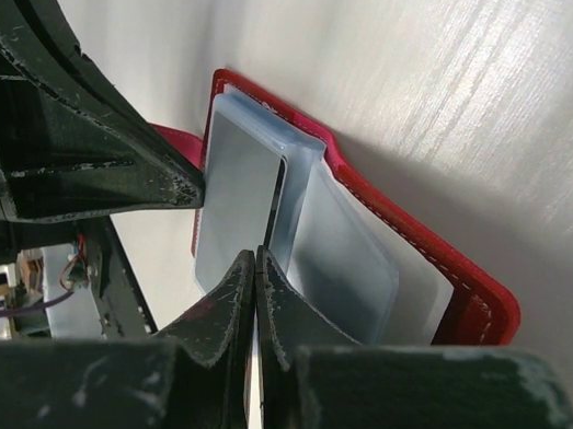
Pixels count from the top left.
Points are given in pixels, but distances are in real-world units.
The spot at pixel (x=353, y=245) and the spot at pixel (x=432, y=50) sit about 5.6 cm from each other.
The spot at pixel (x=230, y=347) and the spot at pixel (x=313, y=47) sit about 10.9 cm from each other.
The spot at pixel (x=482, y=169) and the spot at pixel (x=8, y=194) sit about 17.3 cm from each other.
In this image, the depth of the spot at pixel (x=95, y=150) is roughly 17.6 cm.
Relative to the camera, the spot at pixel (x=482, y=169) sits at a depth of 10.3 cm.
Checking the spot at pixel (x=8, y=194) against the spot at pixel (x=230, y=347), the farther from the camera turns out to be the spot at pixel (x=8, y=194).
